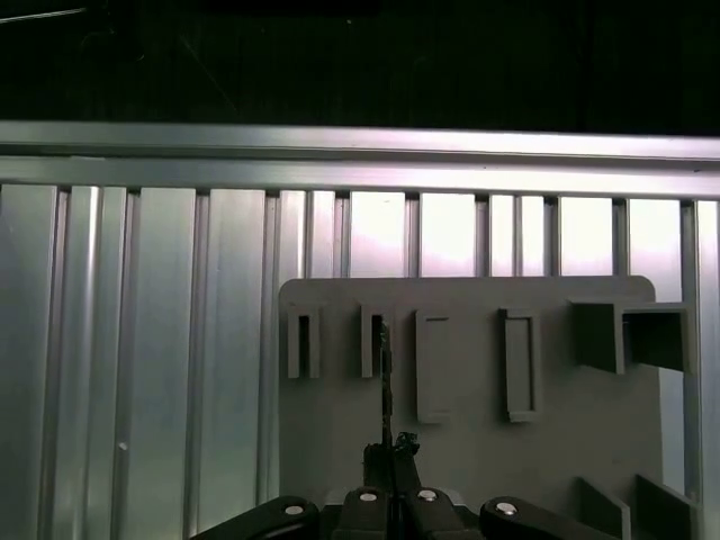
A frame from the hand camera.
Estimate depth: the spot at column 323, row 48. Measure in millimetres.
Answer:
1074
Need depth of the spot at column 451, row 512 from the camera. Measure in millimetres.
Answer:
102
Depth estimate for the spot at column 206, row 505, please. Measure in millimetres.
Answer:
242
the depth at the spot at column 213, row 257? Measure in millimetres.
Answer:
249
Estimate depth: the spot at column 18, row 132. Measure in millimetres.
Answer:
251
Range to the spot at column 324, row 221? Measure in millimetres.
Answer:
251
In this picture, how far from the camera is the spot at column 653, row 514? Measure in millimetres.
Answer:
226
Next, the distance between the spot at column 323, row 48 and the spot at column 18, row 132. Measure in millimetres.
Answer:
953
